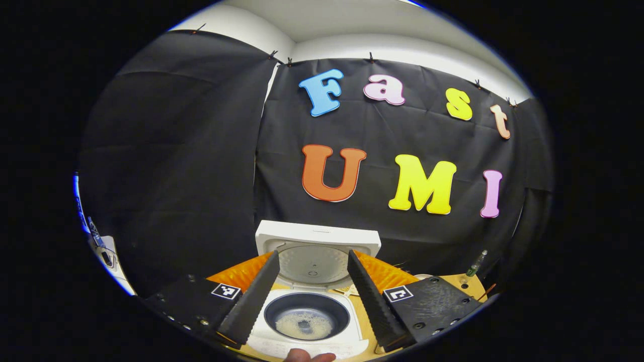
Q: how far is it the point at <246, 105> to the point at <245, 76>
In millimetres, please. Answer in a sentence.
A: They're about 207 mm apart.
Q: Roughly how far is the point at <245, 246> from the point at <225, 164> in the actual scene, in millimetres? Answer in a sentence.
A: My estimate is 531 mm.
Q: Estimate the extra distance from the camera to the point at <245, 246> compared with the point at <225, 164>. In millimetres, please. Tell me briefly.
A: 123 mm farther.
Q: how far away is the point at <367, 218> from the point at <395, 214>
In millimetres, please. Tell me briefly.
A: About 132 mm, straight-line.
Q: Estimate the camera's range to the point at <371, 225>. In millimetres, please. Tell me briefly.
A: 698 mm, roughly.
